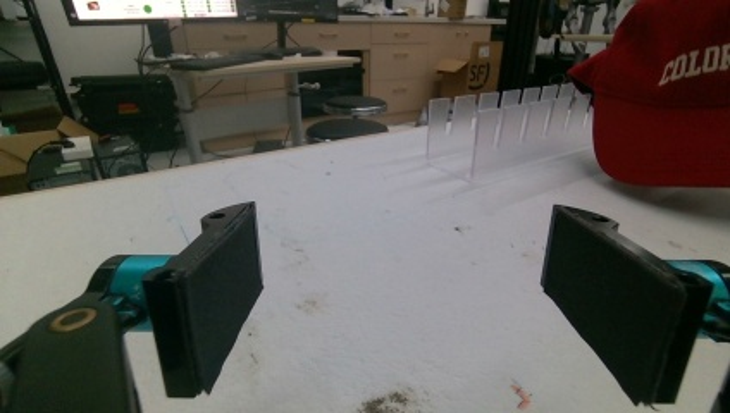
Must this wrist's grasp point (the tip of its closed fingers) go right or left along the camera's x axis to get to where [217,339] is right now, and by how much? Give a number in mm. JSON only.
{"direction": "left", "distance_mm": 39}

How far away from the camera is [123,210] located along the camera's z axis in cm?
30.2

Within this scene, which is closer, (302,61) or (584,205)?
(584,205)

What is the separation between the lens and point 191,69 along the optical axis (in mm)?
1267

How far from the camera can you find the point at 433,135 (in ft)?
1.30

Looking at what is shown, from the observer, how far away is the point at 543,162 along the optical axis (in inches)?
16.06

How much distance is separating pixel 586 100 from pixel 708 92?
0.12m

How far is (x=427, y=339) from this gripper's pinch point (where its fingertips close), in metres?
0.09

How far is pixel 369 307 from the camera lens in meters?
0.20

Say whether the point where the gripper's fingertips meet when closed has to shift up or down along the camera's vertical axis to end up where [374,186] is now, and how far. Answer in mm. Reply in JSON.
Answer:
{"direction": "up", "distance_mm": 26}

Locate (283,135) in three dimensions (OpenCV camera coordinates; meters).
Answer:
(-0.552, -0.481, 2.520)

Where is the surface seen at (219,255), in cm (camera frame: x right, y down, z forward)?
(-3.0, 1.0, 7.7)

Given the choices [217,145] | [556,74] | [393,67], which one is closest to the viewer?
[217,145]

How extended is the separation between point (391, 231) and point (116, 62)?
2981mm

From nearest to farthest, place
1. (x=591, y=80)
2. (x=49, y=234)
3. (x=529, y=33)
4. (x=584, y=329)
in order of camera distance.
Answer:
(x=584, y=329) → (x=49, y=234) → (x=591, y=80) → (x=529, y=33)

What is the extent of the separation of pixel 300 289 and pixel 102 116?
2.47 meters

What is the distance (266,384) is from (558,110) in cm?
38.0

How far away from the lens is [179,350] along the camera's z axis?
65mm

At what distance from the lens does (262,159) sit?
1.378ft

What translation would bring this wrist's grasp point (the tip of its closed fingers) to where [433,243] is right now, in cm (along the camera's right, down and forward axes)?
(3.7, 1.8, 14.4)

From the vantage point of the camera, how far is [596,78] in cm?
36.7

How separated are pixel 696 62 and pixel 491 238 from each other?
22.9 cm

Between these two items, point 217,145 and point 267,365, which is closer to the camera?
point 267,365

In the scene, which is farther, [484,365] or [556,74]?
[556,74]

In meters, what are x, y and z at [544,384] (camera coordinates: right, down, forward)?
(0.076, 0.075, 0.156)

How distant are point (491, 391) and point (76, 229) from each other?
0.30 m

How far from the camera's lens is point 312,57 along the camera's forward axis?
172.5 centimetres
